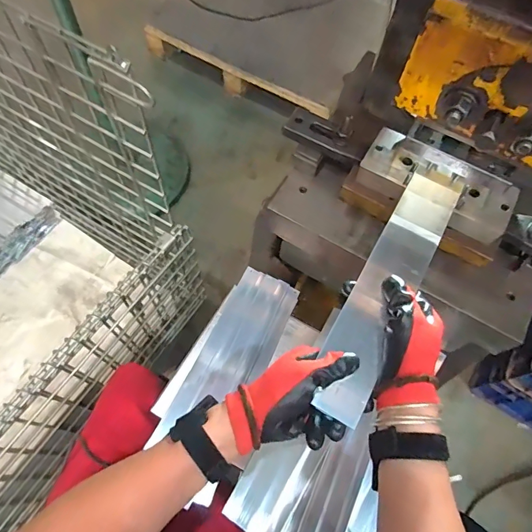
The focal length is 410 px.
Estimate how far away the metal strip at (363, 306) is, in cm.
44.7
